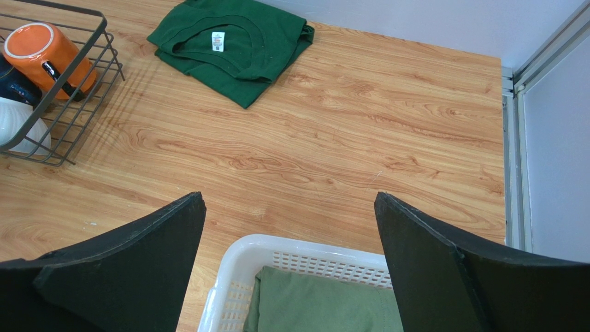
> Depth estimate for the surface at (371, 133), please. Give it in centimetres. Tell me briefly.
Maybe 49.3 cm.
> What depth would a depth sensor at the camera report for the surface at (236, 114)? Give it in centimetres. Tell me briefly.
Depth: 51.1 cm.
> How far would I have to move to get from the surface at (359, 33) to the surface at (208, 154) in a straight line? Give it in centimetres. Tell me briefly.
Roughly 38.0 cm.
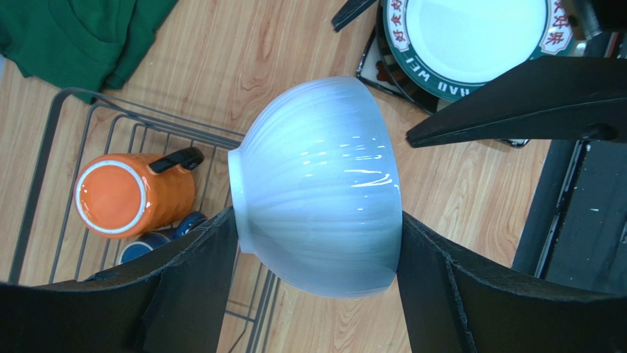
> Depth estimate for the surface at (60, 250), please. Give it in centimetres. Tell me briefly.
Maybe 42.4 cm.
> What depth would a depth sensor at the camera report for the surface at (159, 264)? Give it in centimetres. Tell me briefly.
Depth: 8.3 cm.
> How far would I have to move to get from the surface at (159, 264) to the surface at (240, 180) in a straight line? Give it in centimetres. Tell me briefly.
Roughly 6.4 cm.
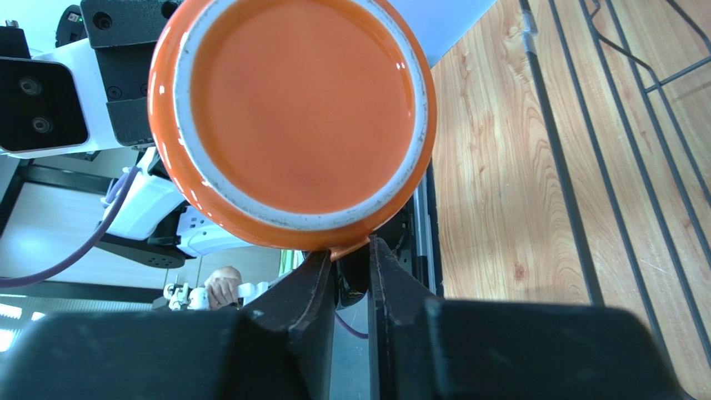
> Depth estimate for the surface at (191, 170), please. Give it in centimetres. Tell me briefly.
Maybe 9.0 cm.
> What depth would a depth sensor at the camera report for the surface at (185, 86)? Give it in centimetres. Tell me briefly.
Depth: 8.7 cm.
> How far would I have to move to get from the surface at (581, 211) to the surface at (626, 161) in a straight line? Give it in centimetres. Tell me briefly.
Roughly 5.2 cm.
